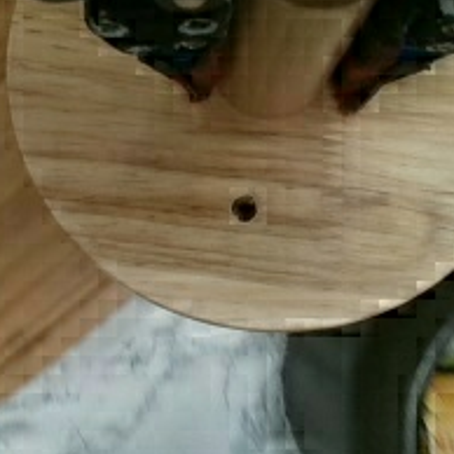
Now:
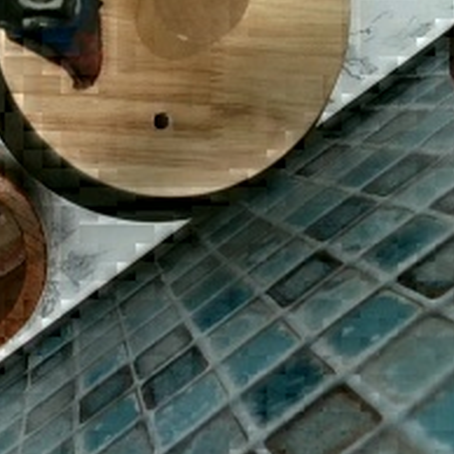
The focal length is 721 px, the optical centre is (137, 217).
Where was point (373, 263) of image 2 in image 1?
out of view
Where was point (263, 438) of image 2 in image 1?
out of view
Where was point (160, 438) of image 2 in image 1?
out of view
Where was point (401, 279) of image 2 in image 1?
out of view
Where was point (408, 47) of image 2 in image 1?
out of view
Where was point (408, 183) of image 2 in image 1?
out of view
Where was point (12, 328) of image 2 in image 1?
out of view
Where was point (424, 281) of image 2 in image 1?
out of view
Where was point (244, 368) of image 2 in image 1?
out of view
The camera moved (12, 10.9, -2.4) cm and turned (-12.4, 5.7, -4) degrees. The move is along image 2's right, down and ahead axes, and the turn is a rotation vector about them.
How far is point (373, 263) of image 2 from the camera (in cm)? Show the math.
Same point in image 1: out of view, so can't triangulate
Depth by eye ≈ 27.4 cm
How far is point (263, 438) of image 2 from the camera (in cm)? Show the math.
Same point in image 1: out of view, so can't triangulate
Depth by eye ≈ 22.1 cm
